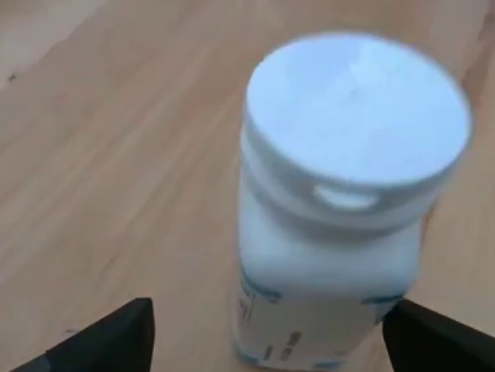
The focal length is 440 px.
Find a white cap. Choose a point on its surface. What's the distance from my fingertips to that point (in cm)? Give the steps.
Where the fingertips would meet: at (264, 321), depth ≈ 11.0 cm
White cap: at (359, 122), depth ≈ 6.7 cm
Ahead = object depth - fingertip depth = 6.7 - 11.0 = -4.3 cm
Right of the fingertips ≈ 1.1 cm
Down from the fingertips ≈ -3.8 cm
Straight-line distance = √(ahead² + right² + down²) = √((-4.3)² + 1.1² + (-3.8)²) = 5.8 cm
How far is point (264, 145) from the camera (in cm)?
6.7
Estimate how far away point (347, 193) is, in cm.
6.5
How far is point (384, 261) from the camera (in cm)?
8.0
